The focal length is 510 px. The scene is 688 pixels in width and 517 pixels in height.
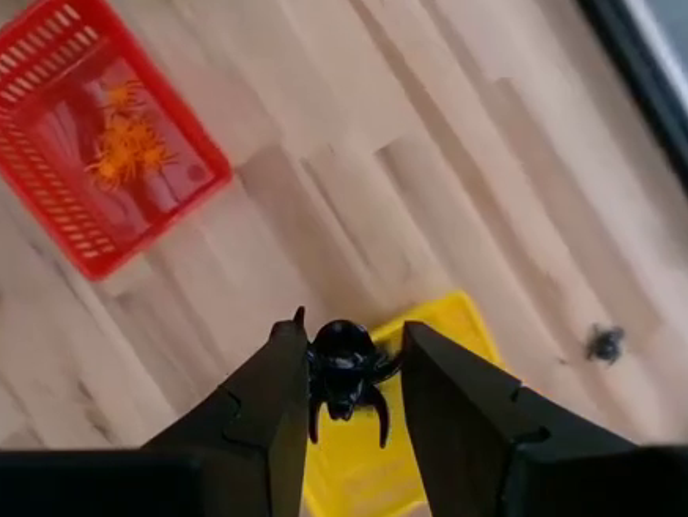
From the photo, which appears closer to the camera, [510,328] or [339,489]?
[339,489]

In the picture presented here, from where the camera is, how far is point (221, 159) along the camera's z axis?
0.986 feet

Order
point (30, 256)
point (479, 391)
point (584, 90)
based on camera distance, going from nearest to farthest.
point (479, 391), point (30, 256), point (584, 90)

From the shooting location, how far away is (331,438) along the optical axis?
1.233ft

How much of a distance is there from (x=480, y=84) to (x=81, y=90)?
28.4cm

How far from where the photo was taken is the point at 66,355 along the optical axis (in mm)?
355

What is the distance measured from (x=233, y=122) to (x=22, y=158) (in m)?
0.140

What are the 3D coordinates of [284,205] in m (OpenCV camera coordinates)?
(-0.043, -0.038, 0.366)

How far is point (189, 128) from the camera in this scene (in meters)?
0.319

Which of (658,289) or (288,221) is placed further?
(658,289)

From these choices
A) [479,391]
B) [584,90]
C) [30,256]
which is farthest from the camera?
[584,90]

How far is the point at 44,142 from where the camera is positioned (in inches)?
13.41

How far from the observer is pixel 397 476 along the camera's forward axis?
35.4cm

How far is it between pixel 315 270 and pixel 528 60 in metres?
0.217

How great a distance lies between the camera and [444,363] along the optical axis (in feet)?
0.276

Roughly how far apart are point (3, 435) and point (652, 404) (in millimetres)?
486

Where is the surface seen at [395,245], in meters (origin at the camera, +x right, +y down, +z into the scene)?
(0.037, -0.010, 0.376)

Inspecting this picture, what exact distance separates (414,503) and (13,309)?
0.307 m

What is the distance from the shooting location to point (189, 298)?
362mm

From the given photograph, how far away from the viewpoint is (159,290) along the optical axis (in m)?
0.360

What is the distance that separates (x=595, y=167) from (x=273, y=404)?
38.4 centimetres

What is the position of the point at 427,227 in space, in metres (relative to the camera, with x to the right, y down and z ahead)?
(0.061, -0.022, 0.377)
